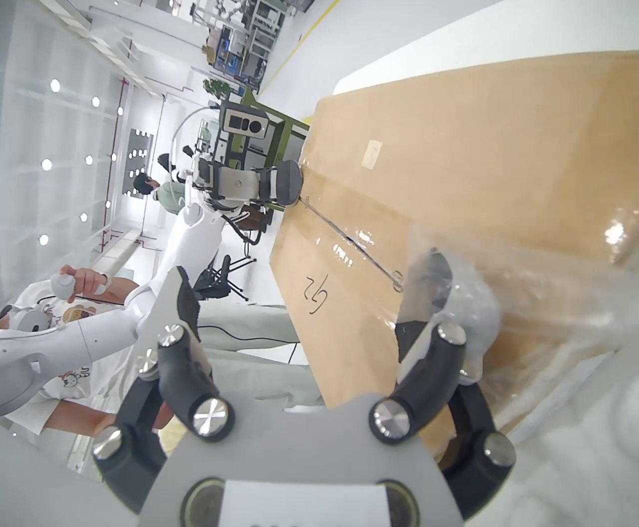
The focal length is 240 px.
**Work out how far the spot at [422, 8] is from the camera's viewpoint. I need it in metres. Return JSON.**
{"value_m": 1.281}

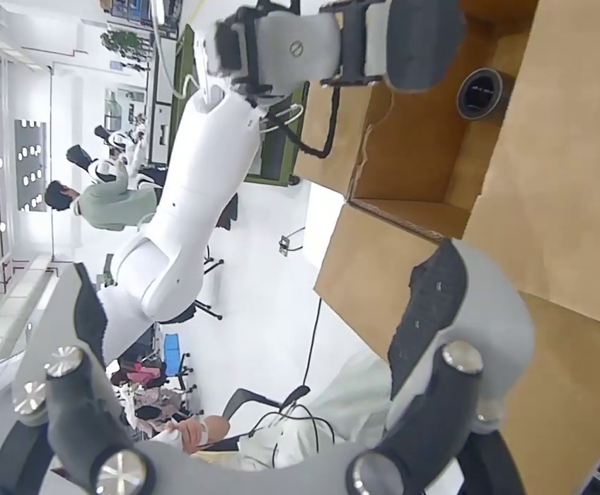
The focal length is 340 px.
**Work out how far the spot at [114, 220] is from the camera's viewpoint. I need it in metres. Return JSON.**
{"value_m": 2.611}

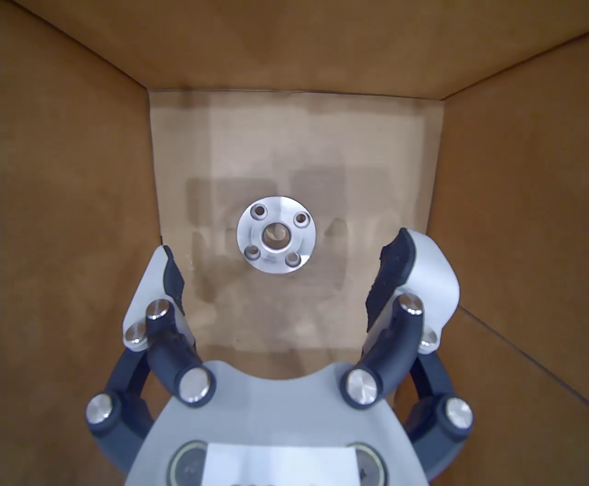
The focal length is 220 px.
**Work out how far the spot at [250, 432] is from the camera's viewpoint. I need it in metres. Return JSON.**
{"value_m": 0.049}

